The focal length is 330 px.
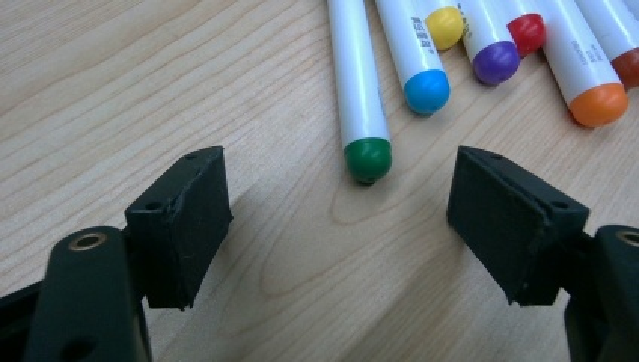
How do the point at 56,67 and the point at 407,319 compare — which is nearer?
the point at 407,319

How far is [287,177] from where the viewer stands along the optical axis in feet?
0.357

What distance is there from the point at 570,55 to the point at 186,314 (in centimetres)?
15.4

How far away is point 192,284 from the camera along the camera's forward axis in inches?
2.59

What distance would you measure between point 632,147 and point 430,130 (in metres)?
0.071

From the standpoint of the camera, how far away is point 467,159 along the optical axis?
0.083 meters

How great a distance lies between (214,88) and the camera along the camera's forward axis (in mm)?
124

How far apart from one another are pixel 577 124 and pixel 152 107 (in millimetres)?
156

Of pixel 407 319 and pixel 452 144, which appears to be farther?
pixel 452 144

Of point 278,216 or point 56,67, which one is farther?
point 56,67

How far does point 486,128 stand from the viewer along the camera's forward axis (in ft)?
0.385

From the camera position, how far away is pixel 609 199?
0.106 m

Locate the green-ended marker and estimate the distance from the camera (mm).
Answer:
[362,91], 106 mm

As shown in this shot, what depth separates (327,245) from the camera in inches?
3.92

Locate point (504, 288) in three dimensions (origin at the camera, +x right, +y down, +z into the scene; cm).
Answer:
(4.1, 2.4, 7.2)

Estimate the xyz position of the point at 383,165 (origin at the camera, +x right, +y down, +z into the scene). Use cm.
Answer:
(1.9, -0.5, 9.8)

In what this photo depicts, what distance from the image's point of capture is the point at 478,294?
94 mm

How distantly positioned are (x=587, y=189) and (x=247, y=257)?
11.2cm
